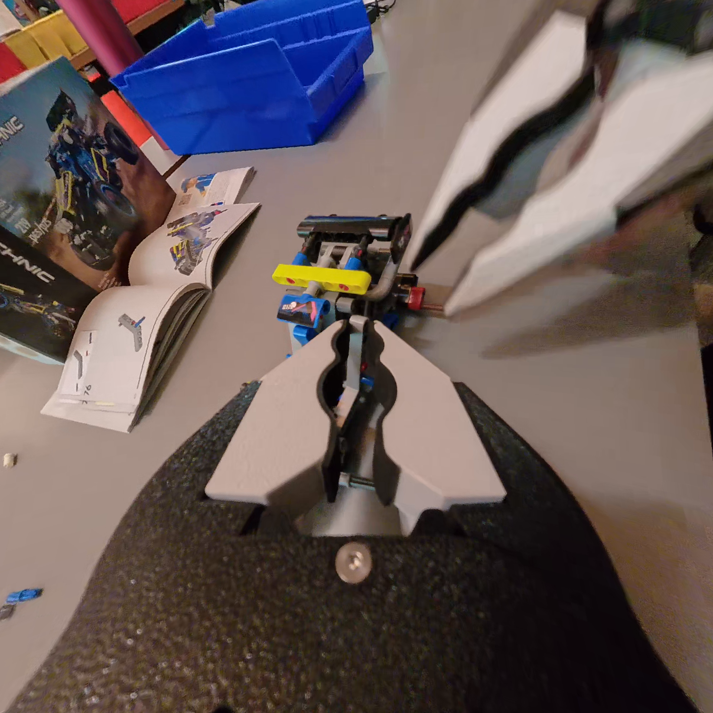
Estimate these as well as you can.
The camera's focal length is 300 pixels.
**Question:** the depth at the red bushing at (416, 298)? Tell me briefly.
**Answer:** Roughly 19.4 cm from the viewpoint.

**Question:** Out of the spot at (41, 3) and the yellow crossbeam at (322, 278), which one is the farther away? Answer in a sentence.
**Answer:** I'd go with the spot at (41, 3).

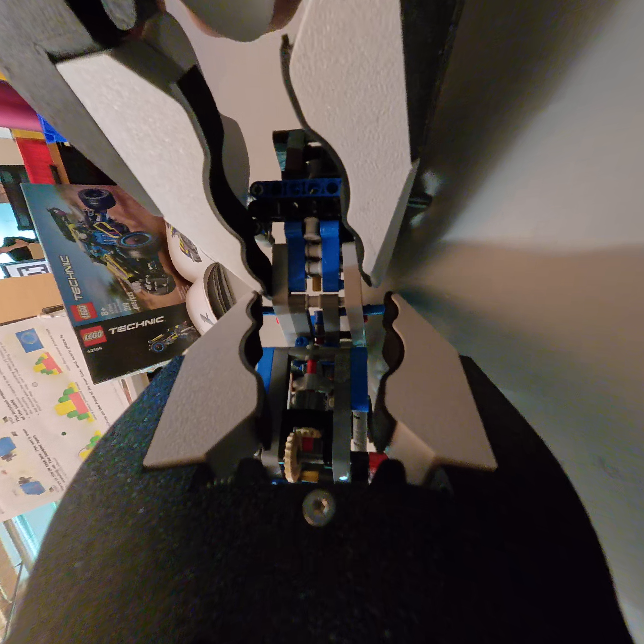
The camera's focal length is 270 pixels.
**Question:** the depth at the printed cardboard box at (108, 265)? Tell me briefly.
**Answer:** Roughly 34.0 cm from the viewpoint.

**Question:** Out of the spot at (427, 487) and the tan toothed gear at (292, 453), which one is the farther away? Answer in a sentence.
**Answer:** I'd go with the tan toothed gear at (292, 453).

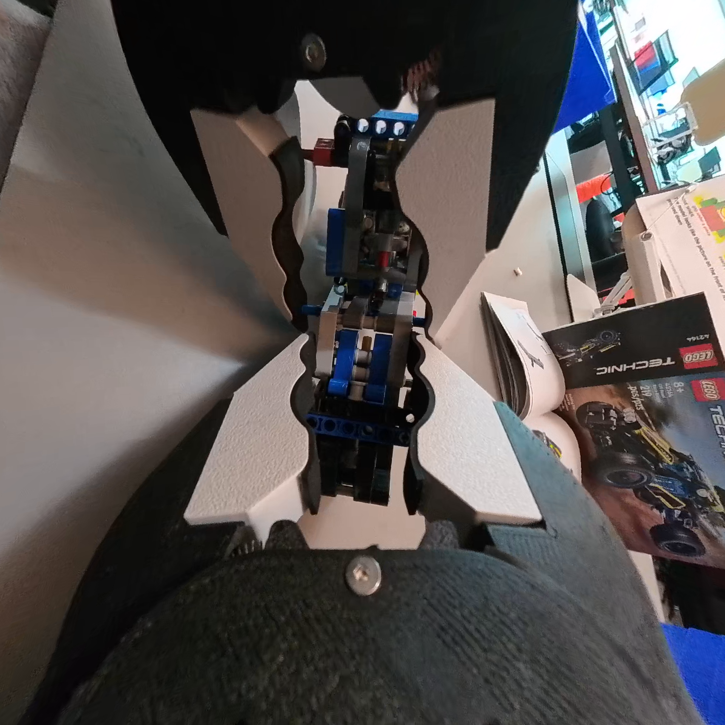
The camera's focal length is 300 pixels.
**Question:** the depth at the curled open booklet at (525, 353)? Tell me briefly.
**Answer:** Roughly 29.3 cm from the viewpoint.

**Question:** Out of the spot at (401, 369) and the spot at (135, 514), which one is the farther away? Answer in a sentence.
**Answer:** I'd go with the spot at (401, 369).

